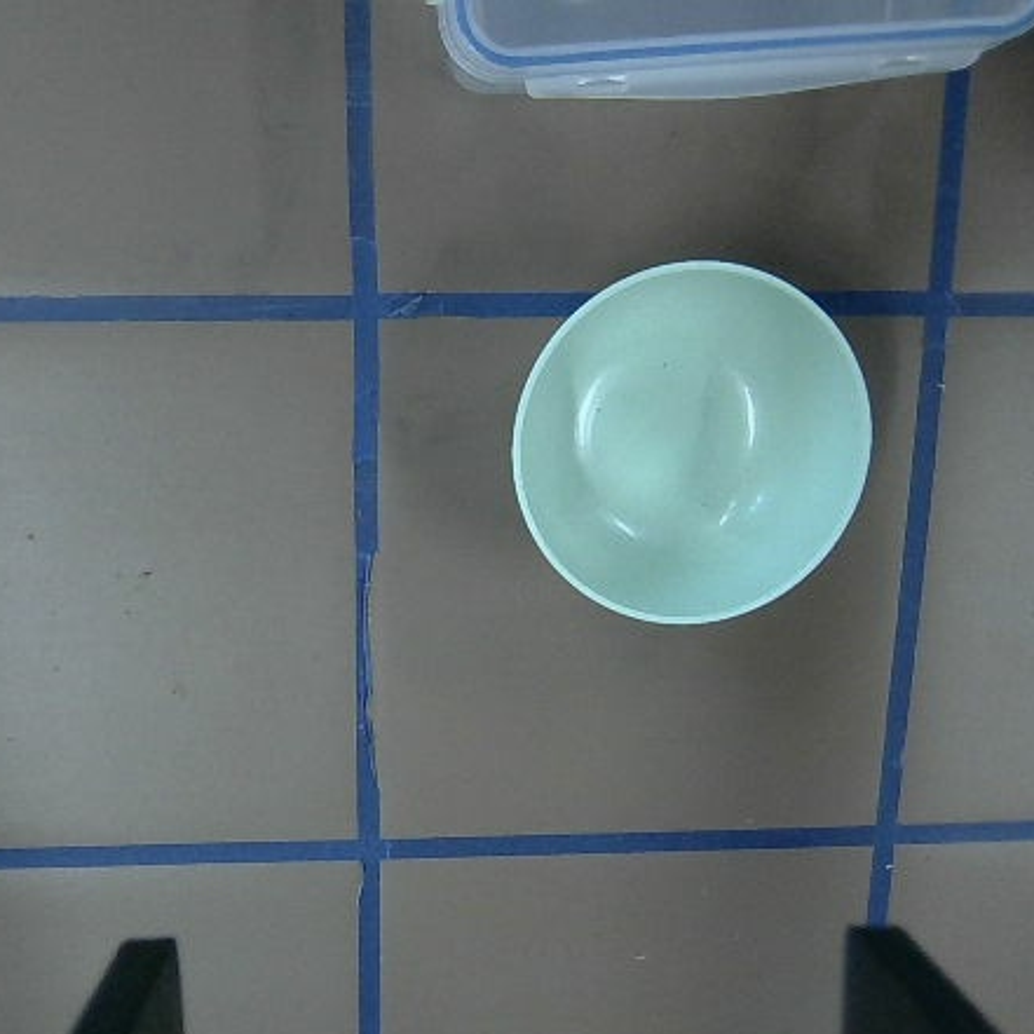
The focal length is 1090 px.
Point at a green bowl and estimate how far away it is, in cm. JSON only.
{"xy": [692, 427], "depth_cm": 45.7}
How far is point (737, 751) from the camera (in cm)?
49.5
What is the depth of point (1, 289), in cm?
43.8
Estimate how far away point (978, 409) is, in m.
0.47
